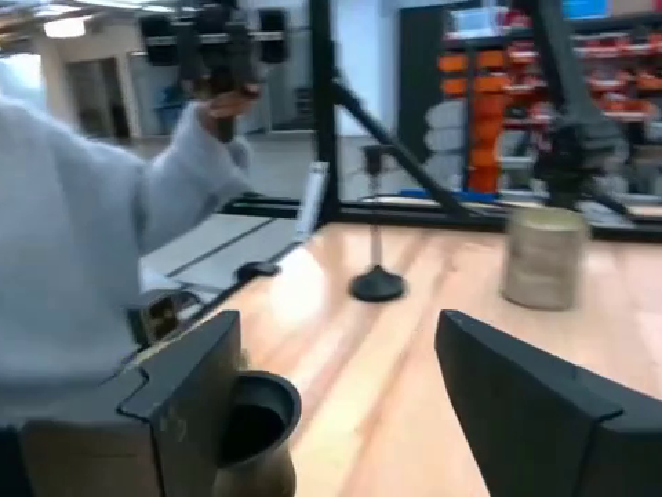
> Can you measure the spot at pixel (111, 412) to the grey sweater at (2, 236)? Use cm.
~41.6 cm
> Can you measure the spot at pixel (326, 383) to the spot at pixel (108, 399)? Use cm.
~33.5 cm
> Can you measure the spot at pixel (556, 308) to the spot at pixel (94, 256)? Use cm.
~48.8 cm
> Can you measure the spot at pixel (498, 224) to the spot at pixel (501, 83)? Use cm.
~206.6 cm
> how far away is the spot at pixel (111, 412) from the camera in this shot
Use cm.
~5.7 cm
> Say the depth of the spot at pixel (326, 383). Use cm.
~38.1 cm
